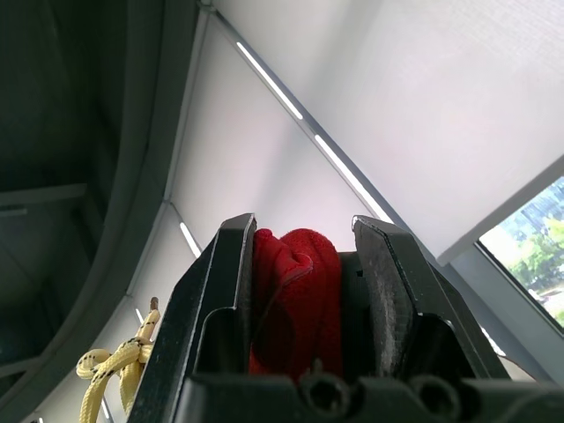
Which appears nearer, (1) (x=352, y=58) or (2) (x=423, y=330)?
(2) (x=423, y=330)

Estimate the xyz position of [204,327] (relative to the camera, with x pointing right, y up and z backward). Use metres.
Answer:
(-0.014, -0.021, -0.060)

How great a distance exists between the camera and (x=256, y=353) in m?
0.084

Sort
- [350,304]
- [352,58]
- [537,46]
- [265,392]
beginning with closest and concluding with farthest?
1. [265,392]
2. [350,304]
3. [537,46]
4. [352,58]

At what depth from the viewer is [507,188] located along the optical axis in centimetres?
74.6

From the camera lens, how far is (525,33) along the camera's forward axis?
63.0 cm

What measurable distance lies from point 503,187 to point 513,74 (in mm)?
235

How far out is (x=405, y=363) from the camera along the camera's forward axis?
65mm

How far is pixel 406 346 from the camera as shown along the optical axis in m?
0.065

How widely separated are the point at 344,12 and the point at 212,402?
1.029 metres

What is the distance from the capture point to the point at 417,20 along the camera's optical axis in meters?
0.776

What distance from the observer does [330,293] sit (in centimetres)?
8.7

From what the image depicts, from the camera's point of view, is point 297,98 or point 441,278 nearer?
point 441,278

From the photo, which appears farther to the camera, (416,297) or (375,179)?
(375,179)

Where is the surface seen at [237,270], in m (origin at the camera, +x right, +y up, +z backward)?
(-0.009, -0.013, -0.071)

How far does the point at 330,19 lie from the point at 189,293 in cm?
103.8

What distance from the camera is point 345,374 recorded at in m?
0.084

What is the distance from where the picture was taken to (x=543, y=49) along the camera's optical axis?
617 mm

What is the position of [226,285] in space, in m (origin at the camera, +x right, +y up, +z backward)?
(-0.011, -0.015, -0.067)

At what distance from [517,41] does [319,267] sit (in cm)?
78.5

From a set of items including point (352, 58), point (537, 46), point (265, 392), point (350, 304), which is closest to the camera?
point (265, 392)

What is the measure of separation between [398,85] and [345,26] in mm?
223

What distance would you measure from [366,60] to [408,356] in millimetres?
952
